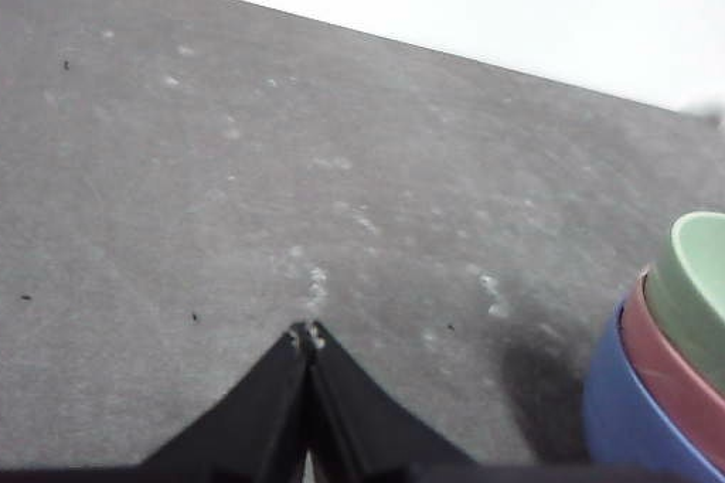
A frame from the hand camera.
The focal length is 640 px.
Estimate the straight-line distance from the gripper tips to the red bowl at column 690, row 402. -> 16.8 cm
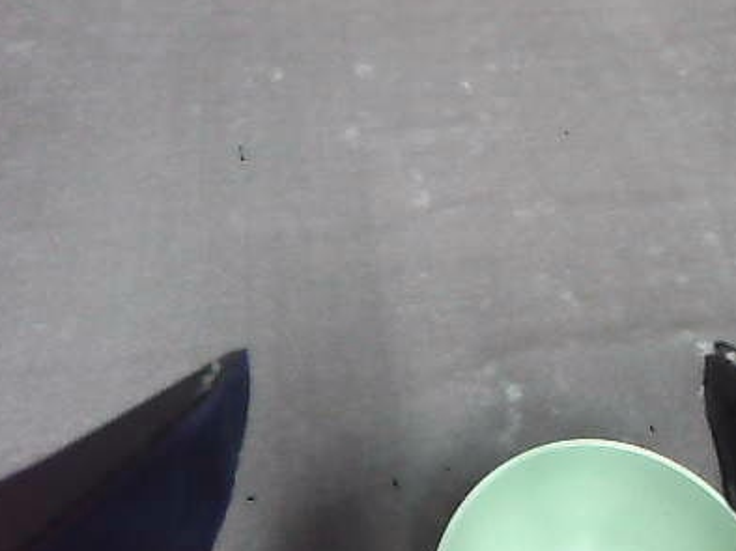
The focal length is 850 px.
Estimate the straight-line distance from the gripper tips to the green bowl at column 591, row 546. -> 32.0 cm
